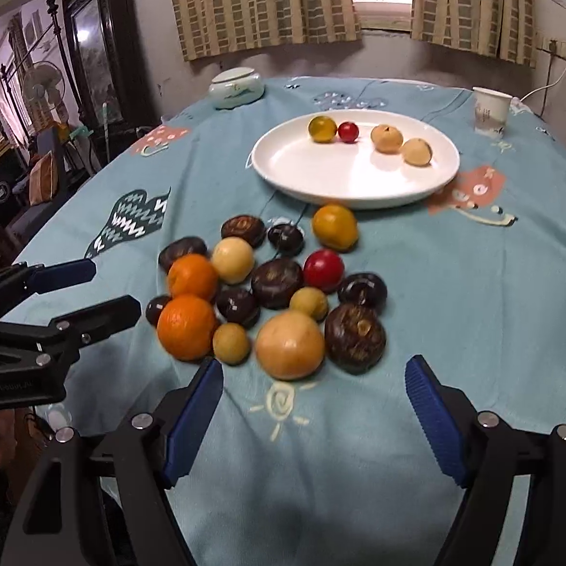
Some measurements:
(1) Compare the depth of the pale yellow fruit at (232, 258) and the paper cup at (492, 104). Which is farther?
Solution: The paper cup
(2) Is the red fruit at (323, 267) or the orange fruit at (187, 324) the nearer one?
Solution: The orange fruit
(3) What is the true 3D distance from the red fruit at (323, 267) to the paper cup at (492, 104)? A rough figure will do.
Solution: 16 in
(4) Is the breadth of the pale yellow fruit at (232, 258) smaller than 0.7 in? (yes/no)
Solution: No
